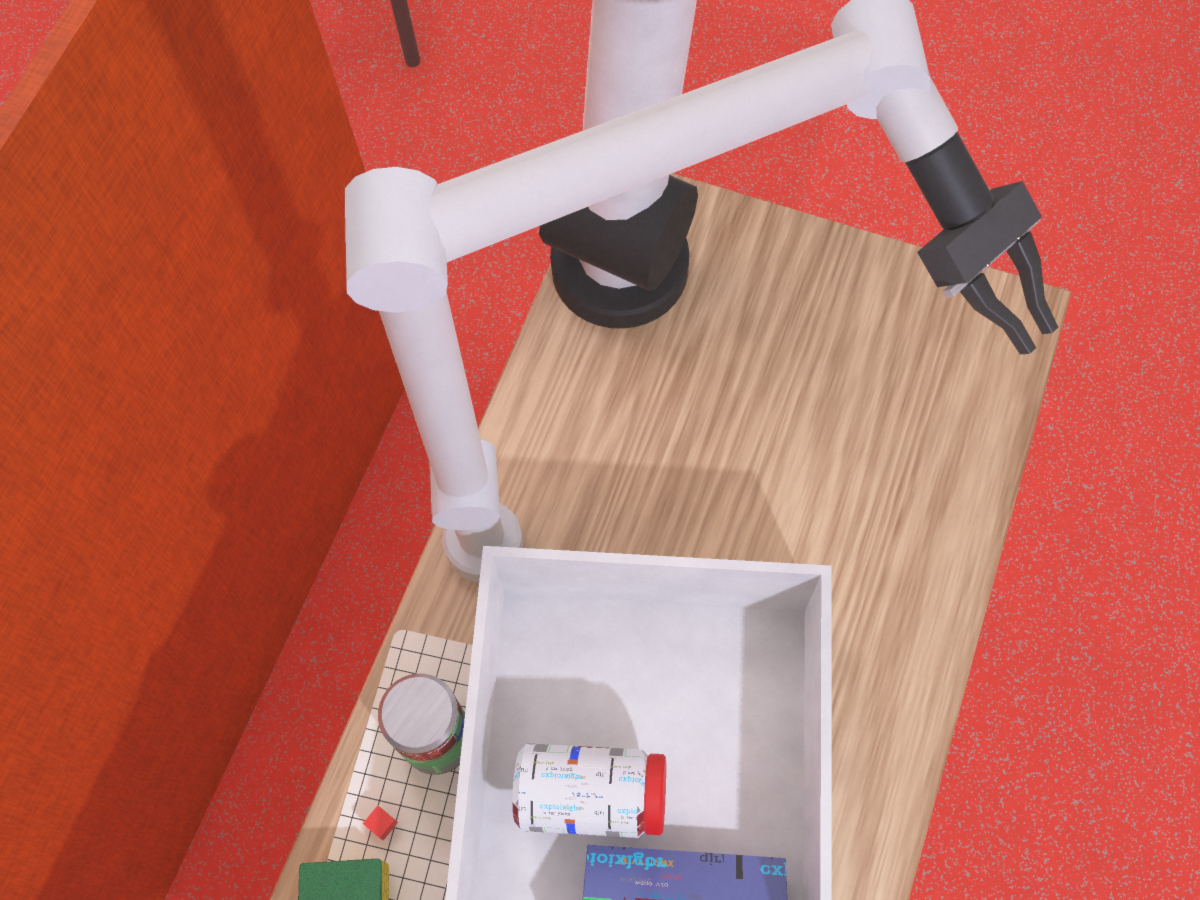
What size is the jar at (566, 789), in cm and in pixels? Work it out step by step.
Real size ≈ 12.5 cm
Endpoints: (513, 786), (665, 795)
Apparent size = √((665 − 513)² + (795 − 786)²) = 152 px
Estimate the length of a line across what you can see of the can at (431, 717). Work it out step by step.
Real size ≈ 6.4 cm
Endpoints: (398, 752), (454, 695)
Apparent size = √((454 − 398)² + (752 − 695)²) = 80 px
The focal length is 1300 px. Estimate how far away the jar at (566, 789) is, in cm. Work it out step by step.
Distance = focal length × real size ÷ apparent size = 1300 × 12.5 ÷ 152 = 106.9 cm
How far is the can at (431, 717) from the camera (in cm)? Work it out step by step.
Distance = focal length × real size ÷ apparent size = 1300 × 6.4 ÷ 80 = 104.0 cm
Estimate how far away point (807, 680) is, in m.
1.171
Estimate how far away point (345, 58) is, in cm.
237.6
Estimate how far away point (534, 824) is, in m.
1.074
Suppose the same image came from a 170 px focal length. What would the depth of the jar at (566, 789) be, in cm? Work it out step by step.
Distance = focal length × real size ÷ apparent size = 170 × 12.5 ÷ 152 = 14.0 cm
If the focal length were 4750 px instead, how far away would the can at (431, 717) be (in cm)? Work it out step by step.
Distance = focal length × real size ÷ apparent size = 4750 × 6.4 ÷ 80 = 380.0 cm
